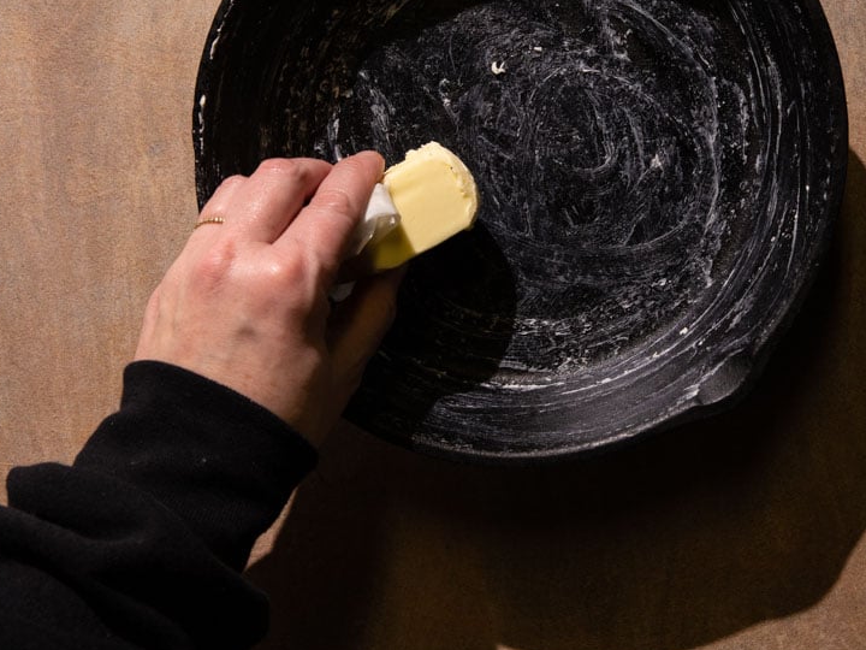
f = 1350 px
Where along the depth axis is the pat of butter at (423, 206), counting from the camera? Tell me briefly.
Answer:
The distance between the lens and the pat of butter at (423, 206) is 19.2 in.
Where along the depth axis is the black skillet at (552, 118), counting from the camera? Tell me briefly.
Answer:
The distance between the lens and the black skillet at (552, 118) is 21.0 in.
What's the minimum gripper opening that fits around the pat of butter at (423, 206)? Tell me briefly.
Answer:
The span of the pat of butter at (423, 206) from edge to edge is 1.3 in.
